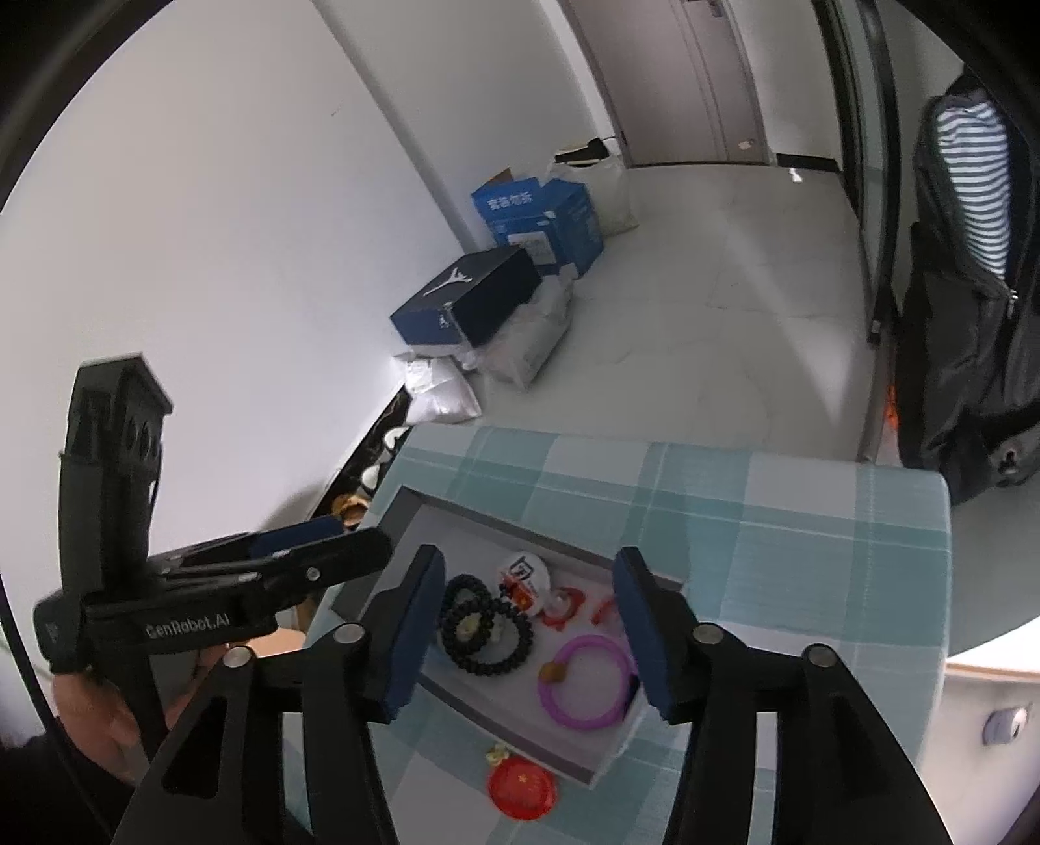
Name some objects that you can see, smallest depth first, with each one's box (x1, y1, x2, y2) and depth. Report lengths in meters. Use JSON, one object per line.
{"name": "gray shallow box", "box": [333, 488, 647, 786], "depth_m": 0.195}
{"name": "black beaded bracelet", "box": [441, 599, 534, 677], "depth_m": 0.209}
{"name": "black beaded bracelet", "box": [440, 574, 494, 655], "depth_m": 0.238}
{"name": "blue cardboard box", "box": [391, 246, 541, 356], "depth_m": 0.880}
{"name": "white plastic bag", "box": [479, 276, 571, 389], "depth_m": 0.938}
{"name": "white plastic bag", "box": [403, 357, 482, 426], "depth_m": 1.000}
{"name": "blue cardboard box", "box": [472, 178, 603, 277], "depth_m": 1.069}
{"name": "white plastic bag", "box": [548, 155, 638, 237], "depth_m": 1.142}

